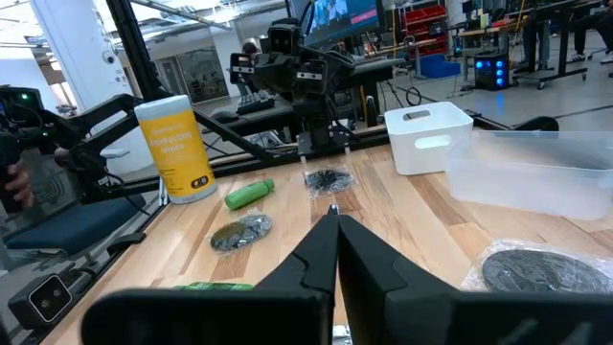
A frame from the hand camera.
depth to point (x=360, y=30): 1090 millimetres
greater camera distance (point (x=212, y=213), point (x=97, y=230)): point (x=97, y=230)
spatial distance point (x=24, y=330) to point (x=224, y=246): 251 millimetres
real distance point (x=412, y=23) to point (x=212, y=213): 5570 millimetres
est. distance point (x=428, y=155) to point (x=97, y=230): 1664 millimetres
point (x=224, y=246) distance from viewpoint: 462 millimetres
